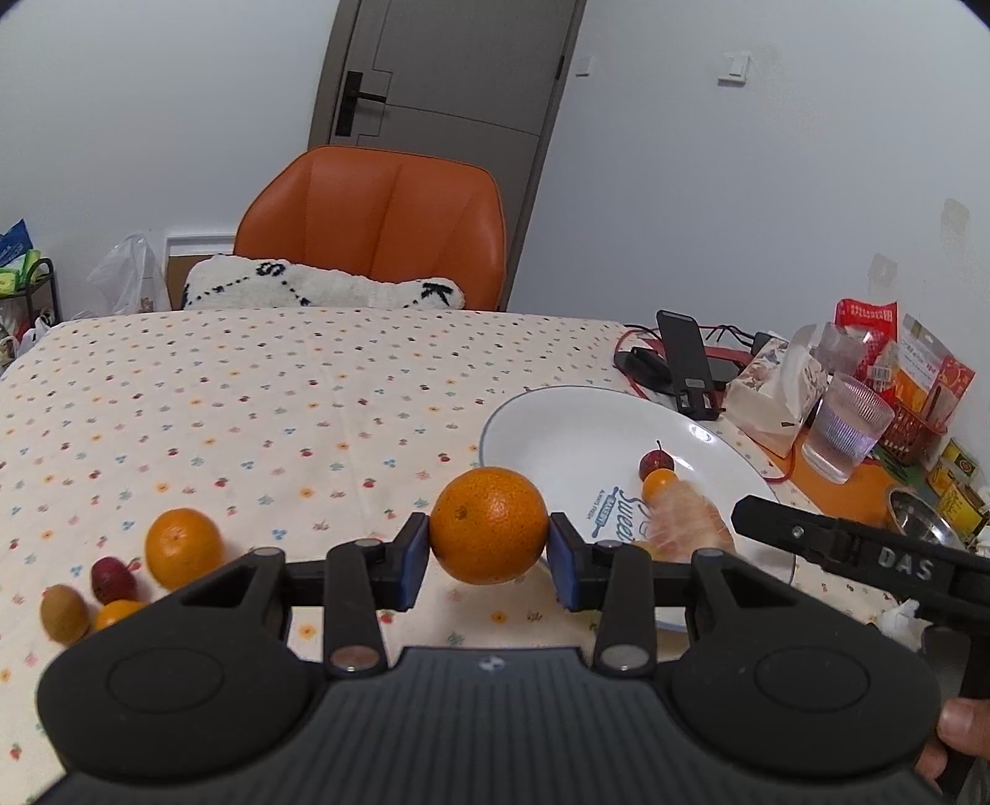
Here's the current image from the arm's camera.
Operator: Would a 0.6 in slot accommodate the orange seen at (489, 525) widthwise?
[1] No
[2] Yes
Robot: [1] No
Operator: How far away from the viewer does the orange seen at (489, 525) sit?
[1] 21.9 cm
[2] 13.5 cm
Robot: [2] 13.5 cm
